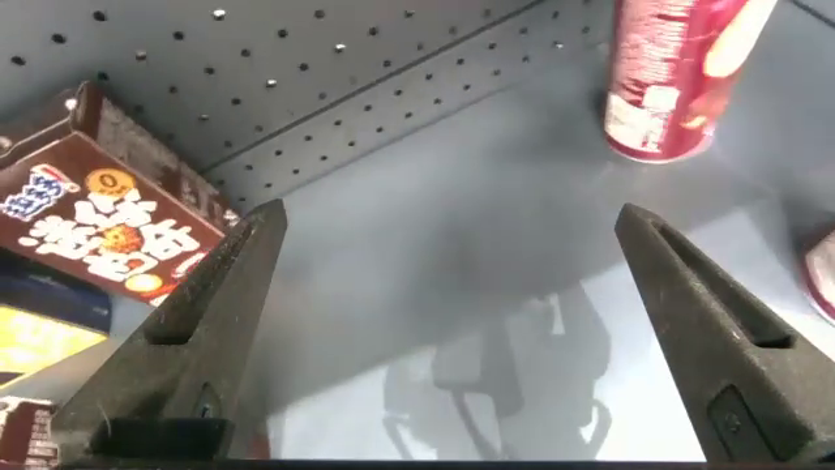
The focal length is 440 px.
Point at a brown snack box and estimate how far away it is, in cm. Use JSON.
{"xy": [111, 213], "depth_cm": 23.1}
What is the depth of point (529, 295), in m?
0.252
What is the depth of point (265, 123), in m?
0.284
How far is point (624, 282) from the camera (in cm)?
24.3
